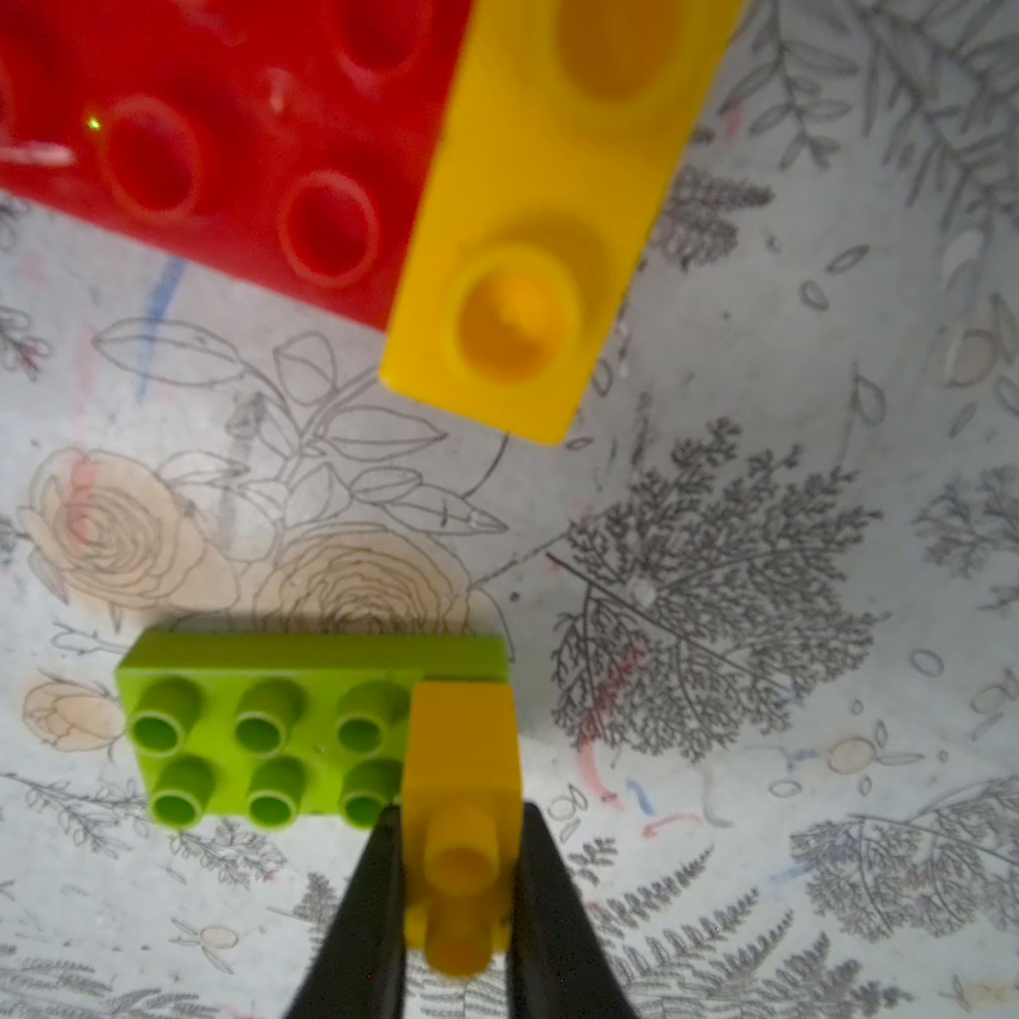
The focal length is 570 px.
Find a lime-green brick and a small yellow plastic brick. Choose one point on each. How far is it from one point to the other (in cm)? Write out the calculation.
Lime-green brick: pixel (265, 719), depth ~ 9.0 cm
Small yellow plastic brick: pixel (577, 160), depth ~ 3.7 cm
Gap across the image ~ 6.4 cm
Depth gap = 9.0 - 3.7 = 5.3 cm
Distance = sqrt(gap across the image**2 + depth gap**2) = sqrt(6.4**2 + 5.3**2) = 8.3 cm
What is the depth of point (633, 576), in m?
0.096
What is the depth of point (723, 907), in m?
0.132
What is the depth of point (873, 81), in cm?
6.8
